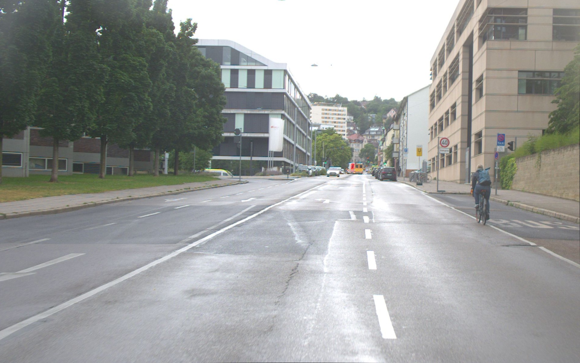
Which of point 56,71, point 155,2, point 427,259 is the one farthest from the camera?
point 155,2

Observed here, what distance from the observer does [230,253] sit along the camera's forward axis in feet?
57.6

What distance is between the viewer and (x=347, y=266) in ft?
50.4

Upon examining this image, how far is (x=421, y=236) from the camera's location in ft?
71.7

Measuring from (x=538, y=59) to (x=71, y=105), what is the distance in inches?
1386

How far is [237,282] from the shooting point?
1343 cm

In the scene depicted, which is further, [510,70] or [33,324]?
[510,70]

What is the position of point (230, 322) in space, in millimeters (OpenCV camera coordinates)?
(-550, 1381, 9977)

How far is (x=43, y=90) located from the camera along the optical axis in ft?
160

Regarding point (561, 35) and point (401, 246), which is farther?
point (561, 35)

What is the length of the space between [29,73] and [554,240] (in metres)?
30.8

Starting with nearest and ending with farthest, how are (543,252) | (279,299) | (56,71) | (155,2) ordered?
(279,299), (543,252), (56,71), (155,2)

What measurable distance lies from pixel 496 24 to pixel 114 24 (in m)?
27.7

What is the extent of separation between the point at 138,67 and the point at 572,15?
31.4 m

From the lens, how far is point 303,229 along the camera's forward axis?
2348cm

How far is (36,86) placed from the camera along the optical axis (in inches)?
1846

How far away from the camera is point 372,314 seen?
10.7 metres

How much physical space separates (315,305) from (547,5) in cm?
6720

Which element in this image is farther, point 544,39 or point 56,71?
point 544,39

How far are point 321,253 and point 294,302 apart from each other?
6139 millimetres

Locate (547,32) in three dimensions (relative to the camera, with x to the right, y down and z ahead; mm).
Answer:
(18701, -10414, 74556)

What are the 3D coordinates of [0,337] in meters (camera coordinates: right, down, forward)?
(-2.50, 1.37, 9.00)

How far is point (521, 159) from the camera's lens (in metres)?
64.9
